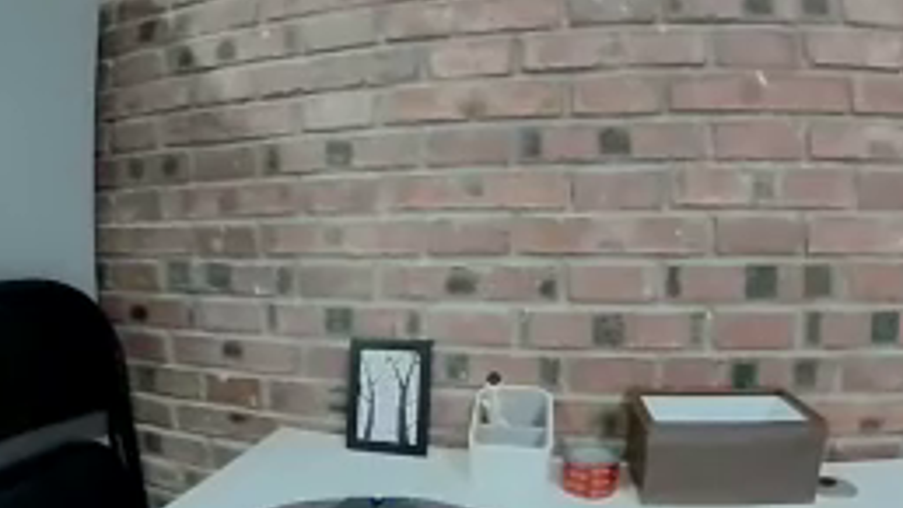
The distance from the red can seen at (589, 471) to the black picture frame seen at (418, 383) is 24.2 centimetres.
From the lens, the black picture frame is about 67.8 centimetres away.
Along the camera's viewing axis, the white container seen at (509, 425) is 62.9 centimetres out.
